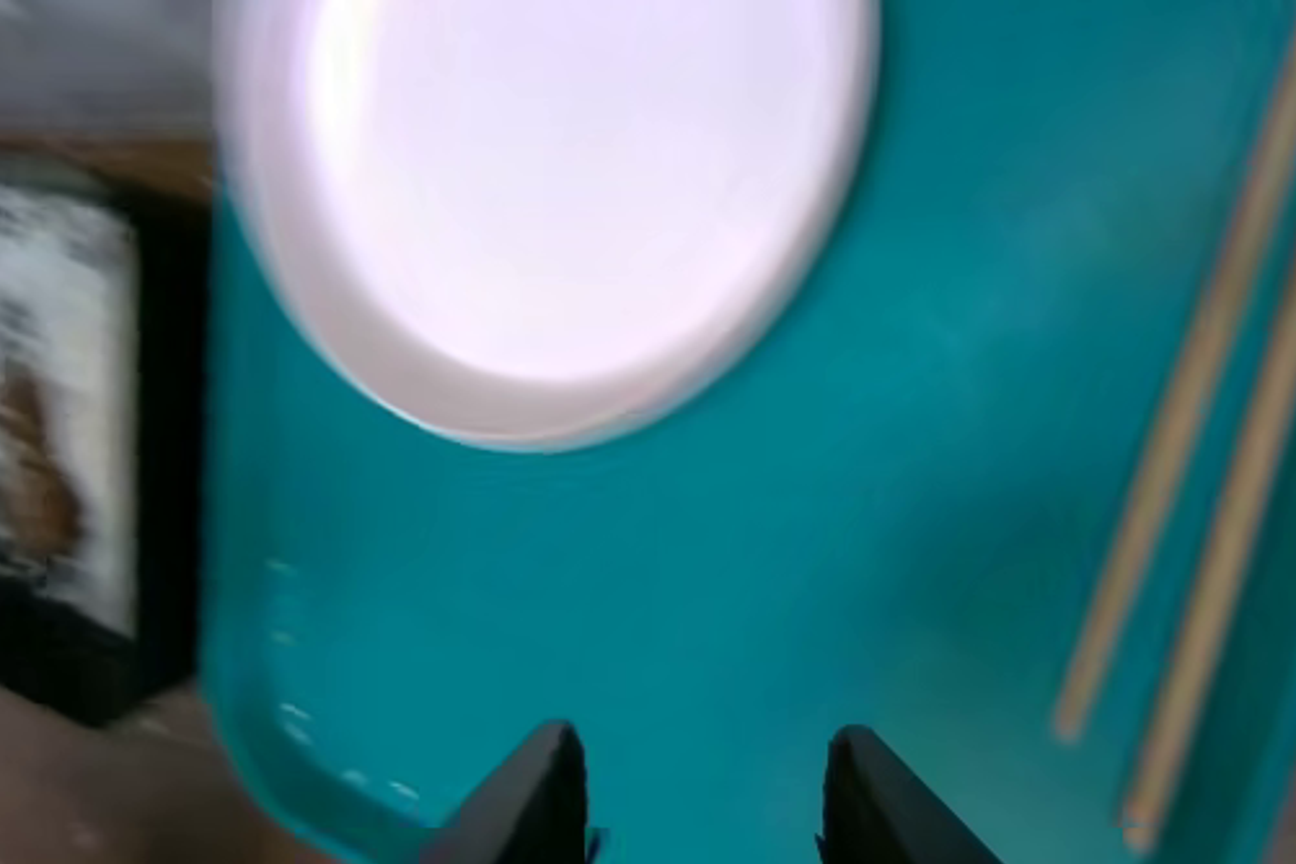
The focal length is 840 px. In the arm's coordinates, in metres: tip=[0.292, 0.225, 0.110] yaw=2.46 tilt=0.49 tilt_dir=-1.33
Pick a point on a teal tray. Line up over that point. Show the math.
Teal tray: pixel (735, 596)
Going straight down, the gripper lands at: (893, 547)
Offset right in the picture ≈ -0.040 m
Offset up in the picture ≈ -0.017 m
Picture right, in the arm's axes = (cos(yaw), sin(yaw)) = (cos(2.46), sin(2.46)) = (-0.777, 0.630)
Picture up, in the arm's axes = (-sin(yaw), cos(yaw)) = (-0.630, -0.777)
Move = offset right × picture right + offset up × picture up = -0.040 × (-0.777, 0.630) + (-0.017) × (-0.630, -0.777) = (0.042, -0.012) m
New position = tip + move = (0.292, 0.225) + (0.042, -0.012) = (0.334, 0.213) m
Distance to move = √(0.042² + (-0.012)²) = 0.044 m
Lined up before the move (within 0.02 m)? 0.044 ≥ 0.02, so no
